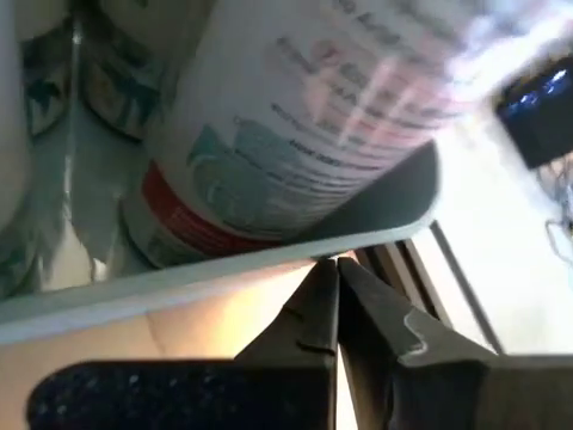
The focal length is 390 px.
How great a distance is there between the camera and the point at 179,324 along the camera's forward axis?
0.14 m

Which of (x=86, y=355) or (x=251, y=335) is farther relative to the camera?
(x=251, y=335)

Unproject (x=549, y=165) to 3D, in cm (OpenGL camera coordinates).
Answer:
(163.4, 30.7, -233.5)

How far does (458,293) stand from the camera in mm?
1488

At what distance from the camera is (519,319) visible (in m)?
1.60

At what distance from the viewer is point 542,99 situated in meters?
2.19

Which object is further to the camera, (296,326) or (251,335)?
(251,335)

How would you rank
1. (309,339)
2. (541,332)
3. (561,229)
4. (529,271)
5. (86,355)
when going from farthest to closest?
(561,229) → (529,271) → (541,332) → (86,355) → (309,339)

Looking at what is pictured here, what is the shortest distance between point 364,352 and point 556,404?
44 millimetres

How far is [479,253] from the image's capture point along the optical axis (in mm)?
1655

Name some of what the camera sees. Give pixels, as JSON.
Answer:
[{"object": "grey tray", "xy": [217, 269]}]

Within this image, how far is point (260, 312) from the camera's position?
0.15 m

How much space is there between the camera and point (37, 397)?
0.04 m

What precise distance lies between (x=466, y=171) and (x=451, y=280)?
2.146 ft

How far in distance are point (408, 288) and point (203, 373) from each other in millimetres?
161

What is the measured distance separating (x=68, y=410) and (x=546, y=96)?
270.9 centimetres

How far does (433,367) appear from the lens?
0.05 metres

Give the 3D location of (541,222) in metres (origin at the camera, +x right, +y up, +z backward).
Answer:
(1.375, -0.042, -2.033)
